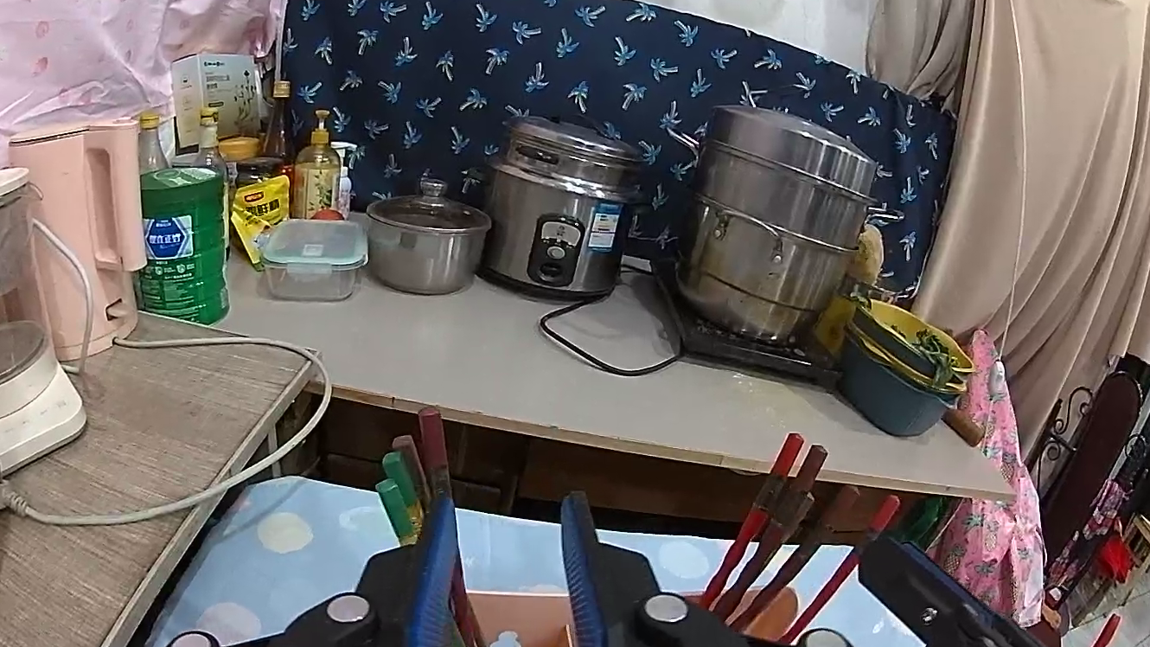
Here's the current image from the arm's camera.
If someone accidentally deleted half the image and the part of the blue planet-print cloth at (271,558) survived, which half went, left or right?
Right.
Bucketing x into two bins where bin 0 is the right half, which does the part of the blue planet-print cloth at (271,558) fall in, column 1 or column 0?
Column 1.
